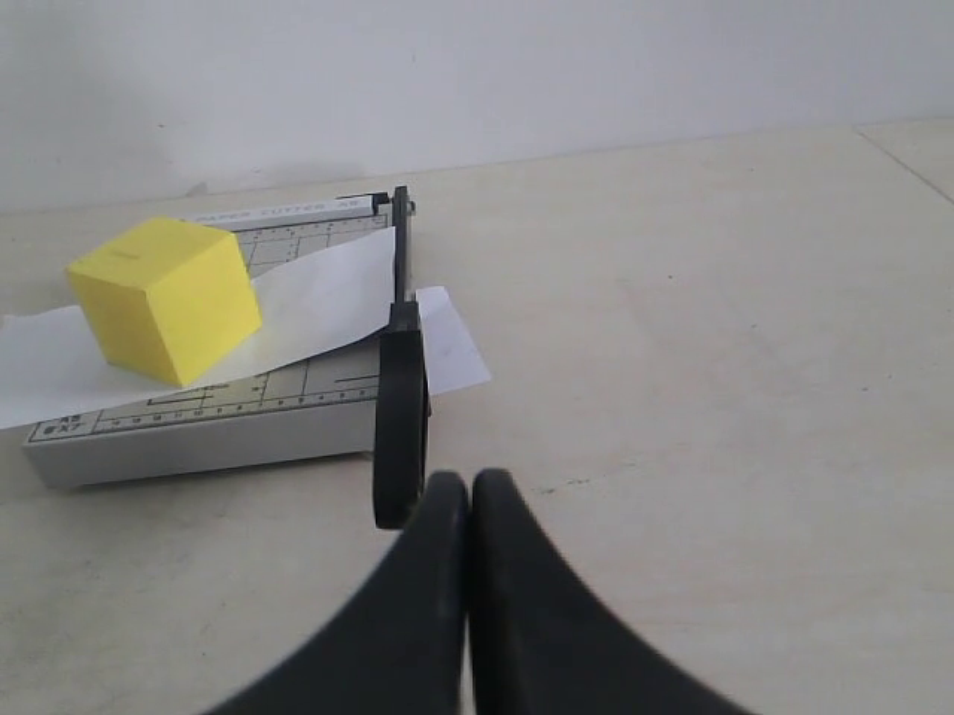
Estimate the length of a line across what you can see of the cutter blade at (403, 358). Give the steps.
True size: about 2.1 cm
Edges: (378, 357), (423, 359)
Size in pixels = sqrt((423 - 378)^2 + (359 - 357)^2) = 45 px
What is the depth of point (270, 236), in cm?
51.5
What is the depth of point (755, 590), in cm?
30.3
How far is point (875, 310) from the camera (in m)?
0.45
